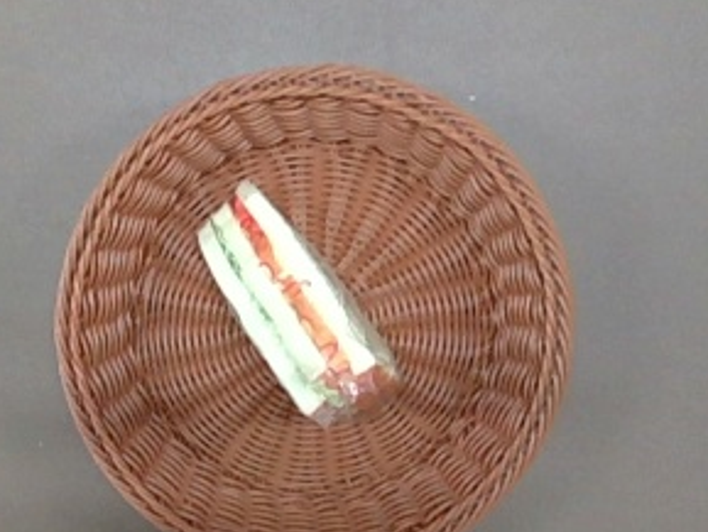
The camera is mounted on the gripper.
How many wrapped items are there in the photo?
There is one wrapped item.
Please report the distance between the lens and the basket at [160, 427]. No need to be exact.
58 cm
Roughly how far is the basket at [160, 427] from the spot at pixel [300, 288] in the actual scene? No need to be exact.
15 cm
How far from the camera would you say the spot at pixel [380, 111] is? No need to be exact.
54 cm
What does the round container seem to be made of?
Woven wicker or a wicker-like material
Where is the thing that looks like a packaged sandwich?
It is lying inside the round woven basket.
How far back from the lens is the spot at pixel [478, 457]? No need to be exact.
57 cm
